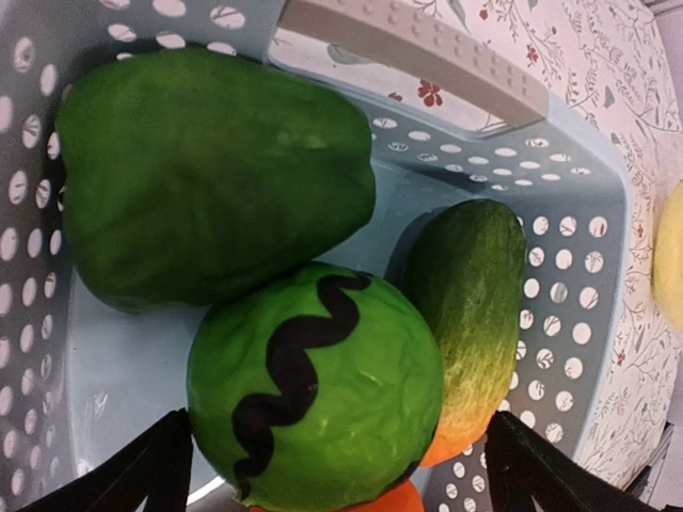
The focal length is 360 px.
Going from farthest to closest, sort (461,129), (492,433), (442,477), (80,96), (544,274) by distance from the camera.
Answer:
(442,477), (544,274), (461,129), (492,433), (80,96)

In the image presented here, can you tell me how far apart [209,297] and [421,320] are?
0.056 metres

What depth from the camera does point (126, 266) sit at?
0.239ft

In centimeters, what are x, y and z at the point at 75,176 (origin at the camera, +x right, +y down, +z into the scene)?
(-6.1, -1.7, 6.8)

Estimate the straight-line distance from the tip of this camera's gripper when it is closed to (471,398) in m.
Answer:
0.059

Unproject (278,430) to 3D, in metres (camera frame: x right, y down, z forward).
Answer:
(-0.013, 0.038, 0.071)

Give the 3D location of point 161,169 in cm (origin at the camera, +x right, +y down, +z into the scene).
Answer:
(-3.9, -1.8, 7.2)

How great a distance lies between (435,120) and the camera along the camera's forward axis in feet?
0.362

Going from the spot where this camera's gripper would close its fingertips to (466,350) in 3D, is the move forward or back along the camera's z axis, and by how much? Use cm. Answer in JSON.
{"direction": "forward", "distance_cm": 2.9}

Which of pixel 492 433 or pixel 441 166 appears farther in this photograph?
pixel 441 166

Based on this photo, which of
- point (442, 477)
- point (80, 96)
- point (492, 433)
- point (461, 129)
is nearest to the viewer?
point (80, 96)

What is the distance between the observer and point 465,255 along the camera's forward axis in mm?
129

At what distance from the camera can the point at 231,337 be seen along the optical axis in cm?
8.3

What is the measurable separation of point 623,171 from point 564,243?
0.138 feet

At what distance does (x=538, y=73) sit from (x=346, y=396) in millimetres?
245

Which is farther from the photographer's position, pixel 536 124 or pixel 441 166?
pixel 441 166

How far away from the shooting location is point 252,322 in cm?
8.3

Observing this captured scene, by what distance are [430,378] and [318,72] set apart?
0.086 meters

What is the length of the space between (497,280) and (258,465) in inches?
4.01

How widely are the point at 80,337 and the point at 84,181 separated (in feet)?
0.284

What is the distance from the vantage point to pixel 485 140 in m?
0.116

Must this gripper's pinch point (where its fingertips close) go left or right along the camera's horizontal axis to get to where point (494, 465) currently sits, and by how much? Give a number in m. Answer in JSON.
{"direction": "right", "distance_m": 0.044}

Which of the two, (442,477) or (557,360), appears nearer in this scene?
(557,360)

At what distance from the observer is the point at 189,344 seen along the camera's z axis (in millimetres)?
136

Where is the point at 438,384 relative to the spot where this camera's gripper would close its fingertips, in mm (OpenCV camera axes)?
(26, -16, -4)

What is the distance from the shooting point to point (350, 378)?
0.075 meters

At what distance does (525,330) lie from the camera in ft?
0.493
